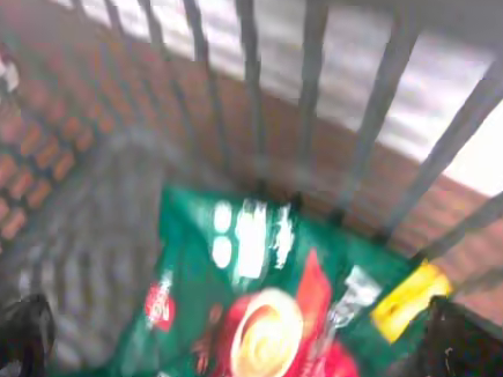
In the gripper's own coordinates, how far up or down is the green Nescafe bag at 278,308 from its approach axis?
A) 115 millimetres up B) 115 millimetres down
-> B) 115 millimetres down
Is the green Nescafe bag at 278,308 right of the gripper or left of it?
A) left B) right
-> B) right
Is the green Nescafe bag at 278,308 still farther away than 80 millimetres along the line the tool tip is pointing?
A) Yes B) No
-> A) Yes
